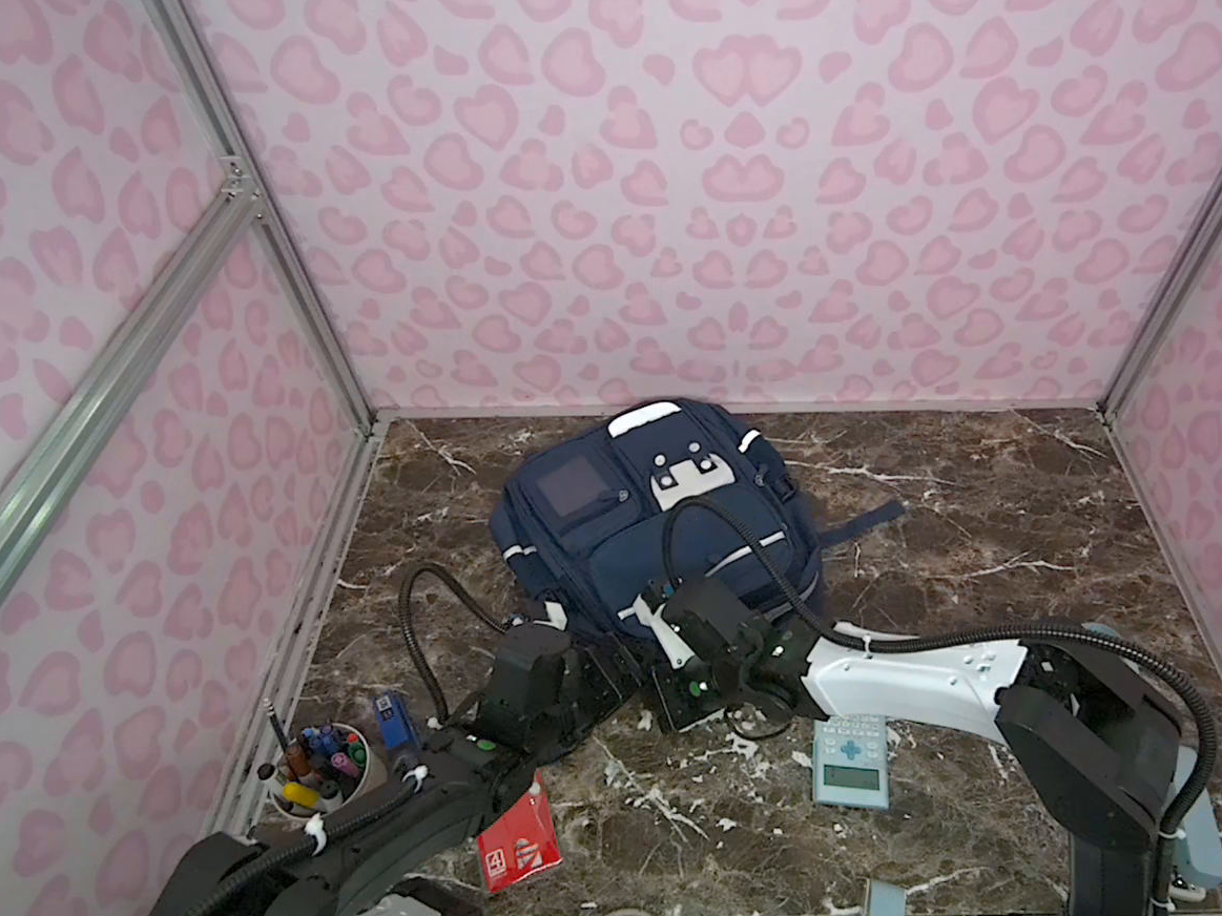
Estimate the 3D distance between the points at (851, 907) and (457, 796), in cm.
43.4
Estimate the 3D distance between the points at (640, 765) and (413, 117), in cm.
79.4
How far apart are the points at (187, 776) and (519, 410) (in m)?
0.648
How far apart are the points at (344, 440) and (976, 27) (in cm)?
103.2
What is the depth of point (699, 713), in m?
0.795
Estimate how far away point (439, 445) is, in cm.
119.8
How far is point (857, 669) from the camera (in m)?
0.602
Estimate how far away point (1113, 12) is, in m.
0.844
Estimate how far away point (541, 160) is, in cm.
96.2
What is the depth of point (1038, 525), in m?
1.087
